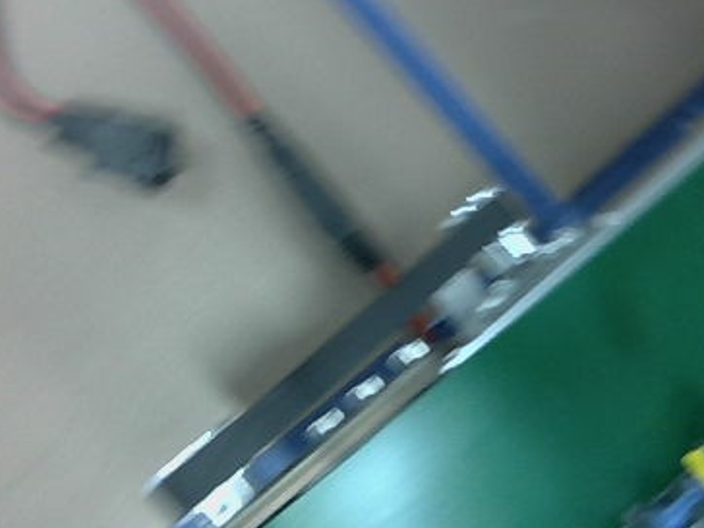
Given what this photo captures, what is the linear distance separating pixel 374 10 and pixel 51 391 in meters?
0.163

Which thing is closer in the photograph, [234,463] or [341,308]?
[234,463]

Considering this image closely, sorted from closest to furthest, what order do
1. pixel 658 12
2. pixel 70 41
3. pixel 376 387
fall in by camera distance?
1. pixel 376 387
2. pixel 658 12
3. pixel 70 41

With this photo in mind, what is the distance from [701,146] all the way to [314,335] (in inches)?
5.40

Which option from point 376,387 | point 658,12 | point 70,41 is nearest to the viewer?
point 376,387

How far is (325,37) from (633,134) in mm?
102

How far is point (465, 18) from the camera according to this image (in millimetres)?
284

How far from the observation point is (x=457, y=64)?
0.934 feet

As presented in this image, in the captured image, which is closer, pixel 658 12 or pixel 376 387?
pixel 376 387

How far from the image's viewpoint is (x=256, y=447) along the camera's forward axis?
0.230 metres

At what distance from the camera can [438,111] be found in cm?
28.6

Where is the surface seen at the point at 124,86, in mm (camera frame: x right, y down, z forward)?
(-72, -57, 297)

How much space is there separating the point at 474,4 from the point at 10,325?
0.600 feet

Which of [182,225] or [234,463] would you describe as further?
[182,225]

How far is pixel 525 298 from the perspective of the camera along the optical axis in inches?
8.47

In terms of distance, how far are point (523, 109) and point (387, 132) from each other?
43mm

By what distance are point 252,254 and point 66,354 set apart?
7.0cm

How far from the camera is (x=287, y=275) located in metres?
0.293

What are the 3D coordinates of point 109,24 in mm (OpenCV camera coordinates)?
(-77, -76, 296)

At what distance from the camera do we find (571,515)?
0.215 meters

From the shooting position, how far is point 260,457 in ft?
0.755

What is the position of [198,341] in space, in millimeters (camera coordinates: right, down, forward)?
(-50, 25, 298)

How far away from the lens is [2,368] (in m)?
0.305
